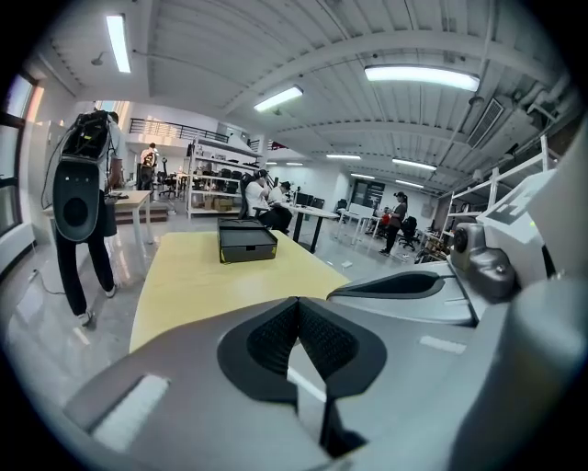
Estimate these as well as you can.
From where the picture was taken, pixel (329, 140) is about 1102.2 centimeters away.
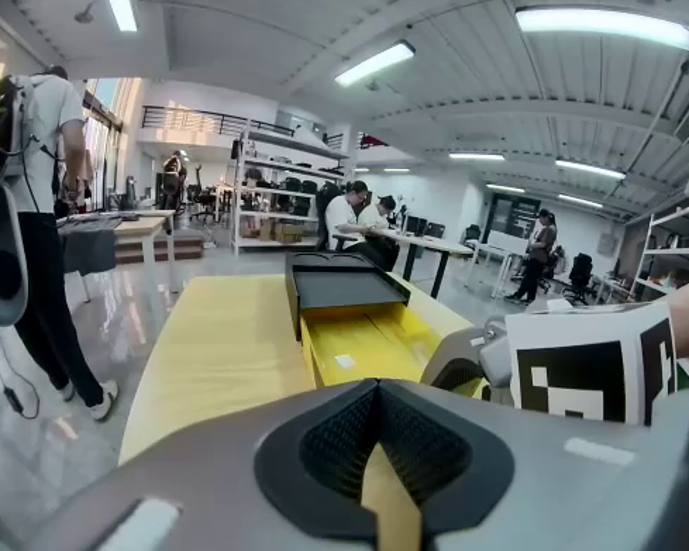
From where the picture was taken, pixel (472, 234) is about 1385.6 centimeters away.
